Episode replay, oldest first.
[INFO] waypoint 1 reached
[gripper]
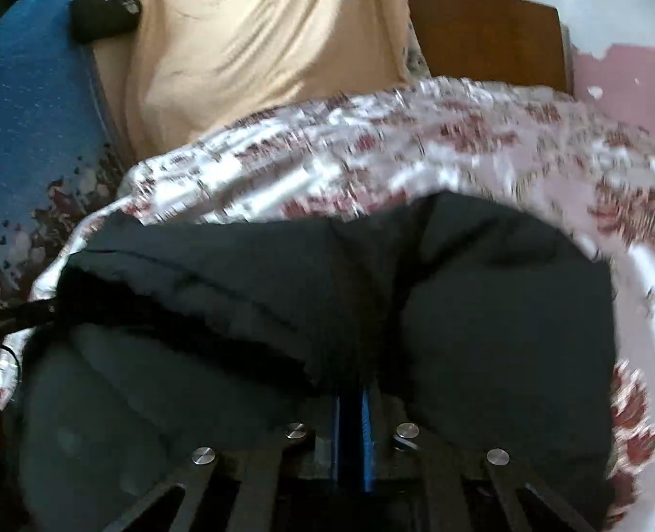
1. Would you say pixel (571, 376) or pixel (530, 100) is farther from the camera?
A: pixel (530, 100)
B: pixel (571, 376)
A
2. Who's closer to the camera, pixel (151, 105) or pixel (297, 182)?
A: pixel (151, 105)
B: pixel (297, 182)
B
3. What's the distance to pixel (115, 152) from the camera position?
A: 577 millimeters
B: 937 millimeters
B
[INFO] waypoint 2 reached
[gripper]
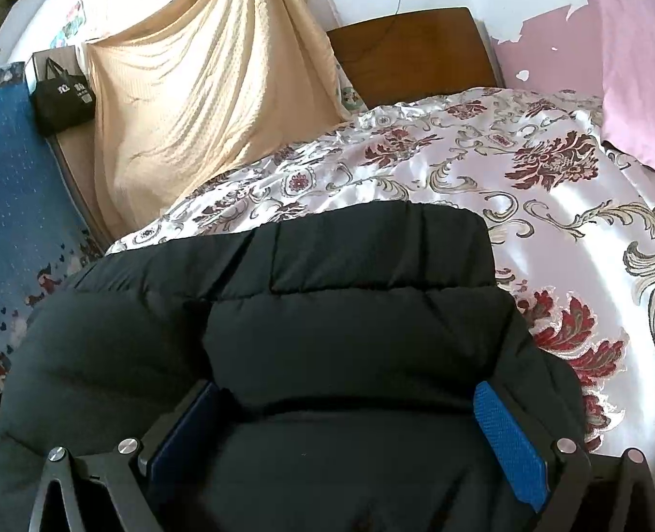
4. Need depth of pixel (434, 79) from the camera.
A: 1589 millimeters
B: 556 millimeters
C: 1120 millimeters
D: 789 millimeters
C
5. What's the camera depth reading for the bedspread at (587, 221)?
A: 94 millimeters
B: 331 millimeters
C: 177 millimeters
C
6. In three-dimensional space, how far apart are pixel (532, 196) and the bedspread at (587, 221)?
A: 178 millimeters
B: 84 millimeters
B
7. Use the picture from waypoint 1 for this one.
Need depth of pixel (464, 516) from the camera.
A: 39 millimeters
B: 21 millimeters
A
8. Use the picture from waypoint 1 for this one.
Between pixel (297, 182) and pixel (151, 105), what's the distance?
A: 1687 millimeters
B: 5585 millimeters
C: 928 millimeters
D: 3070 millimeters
C
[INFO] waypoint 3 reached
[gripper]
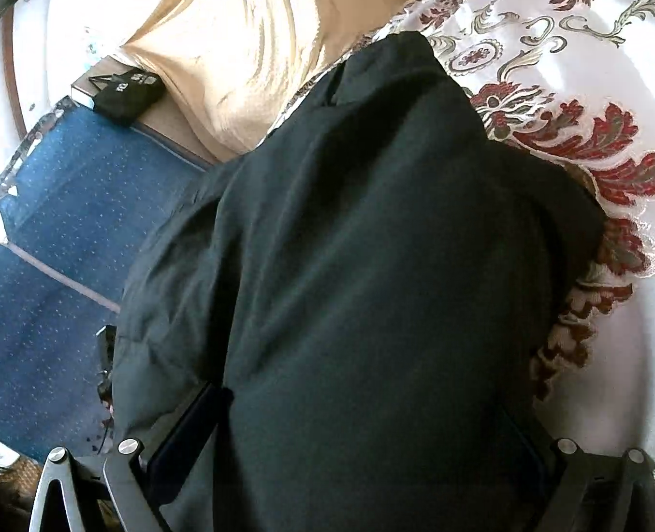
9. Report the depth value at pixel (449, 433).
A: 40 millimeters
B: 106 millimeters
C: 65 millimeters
C
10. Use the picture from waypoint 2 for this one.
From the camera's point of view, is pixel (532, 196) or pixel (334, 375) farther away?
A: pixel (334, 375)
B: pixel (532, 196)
B
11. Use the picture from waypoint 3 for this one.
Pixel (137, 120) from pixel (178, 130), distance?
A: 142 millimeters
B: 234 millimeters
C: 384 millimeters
B
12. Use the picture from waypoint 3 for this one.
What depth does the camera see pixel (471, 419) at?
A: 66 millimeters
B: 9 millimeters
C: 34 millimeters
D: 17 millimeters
A
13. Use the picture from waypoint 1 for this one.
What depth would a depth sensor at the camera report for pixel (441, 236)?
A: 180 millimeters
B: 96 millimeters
A
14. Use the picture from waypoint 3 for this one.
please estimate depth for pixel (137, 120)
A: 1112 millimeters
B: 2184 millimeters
A
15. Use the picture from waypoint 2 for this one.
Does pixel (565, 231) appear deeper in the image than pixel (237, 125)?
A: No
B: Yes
A
